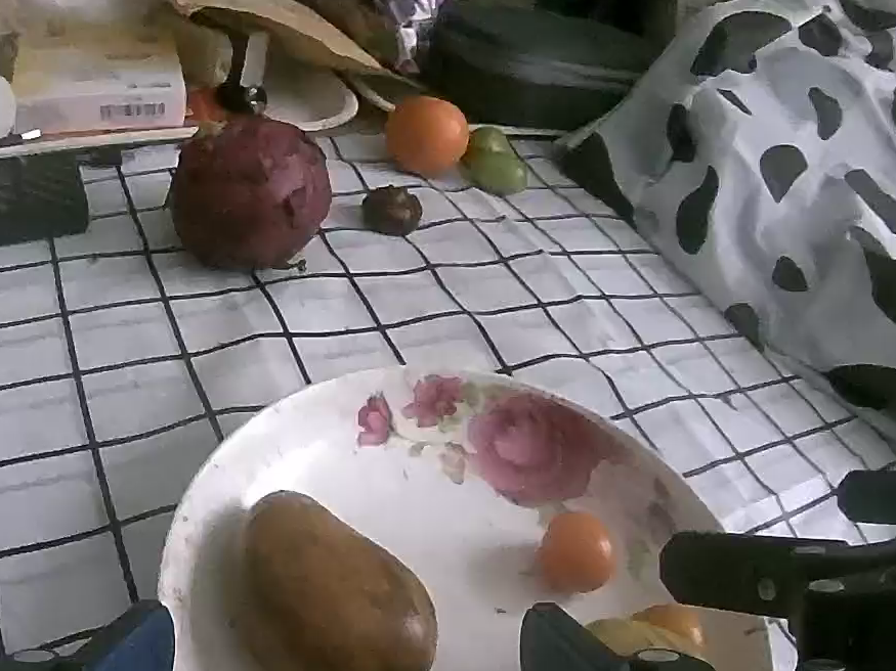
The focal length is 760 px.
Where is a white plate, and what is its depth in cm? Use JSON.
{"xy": [459, 492], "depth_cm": 28.5}
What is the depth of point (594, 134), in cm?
49.8
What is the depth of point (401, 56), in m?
0.499
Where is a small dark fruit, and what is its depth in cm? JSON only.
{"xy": [391, 211], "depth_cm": 40.0}
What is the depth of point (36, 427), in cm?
27.6
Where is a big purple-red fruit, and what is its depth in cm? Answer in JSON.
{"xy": [249, 196], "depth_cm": 31.9}
